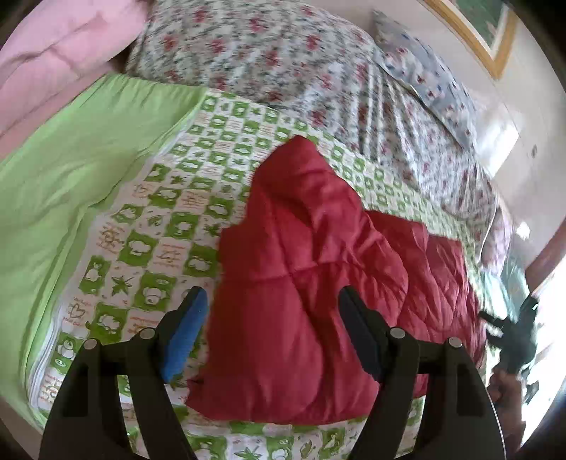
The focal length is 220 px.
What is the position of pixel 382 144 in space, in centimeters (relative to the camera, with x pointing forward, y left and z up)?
(56.7, -33.3, 26.4)

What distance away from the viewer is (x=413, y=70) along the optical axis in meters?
0.399

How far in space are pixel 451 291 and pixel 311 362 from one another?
27.5 cm

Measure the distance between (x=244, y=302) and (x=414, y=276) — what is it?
0.723ft

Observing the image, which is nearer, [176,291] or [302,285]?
[302,285]

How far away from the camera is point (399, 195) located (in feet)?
1.949

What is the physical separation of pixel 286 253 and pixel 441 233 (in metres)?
0.716

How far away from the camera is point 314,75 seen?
0.427 meters

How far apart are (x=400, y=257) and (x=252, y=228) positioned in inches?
8.05

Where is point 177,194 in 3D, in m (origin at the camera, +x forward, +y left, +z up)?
(0.289, 0.136, 0.052)

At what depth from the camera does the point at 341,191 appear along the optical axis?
240 millimetres

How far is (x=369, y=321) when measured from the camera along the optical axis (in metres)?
0.078

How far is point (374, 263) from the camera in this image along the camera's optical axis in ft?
0.730

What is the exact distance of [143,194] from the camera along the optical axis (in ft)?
0.870

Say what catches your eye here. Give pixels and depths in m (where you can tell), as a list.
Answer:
- green-and-white patterned sheet (148,219): 0.246 m
- plain green cover (71,170)
- floral pillow (424,81): 0.414 m
- pink quilt (46,53)
- red quilted garment (311,268): 0.191 m
- floral bedspread (283,59): 0.407 m

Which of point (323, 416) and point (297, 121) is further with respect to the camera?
point (297, 121)

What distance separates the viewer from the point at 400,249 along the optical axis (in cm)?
27.0

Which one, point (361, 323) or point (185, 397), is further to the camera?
point (185, 397)
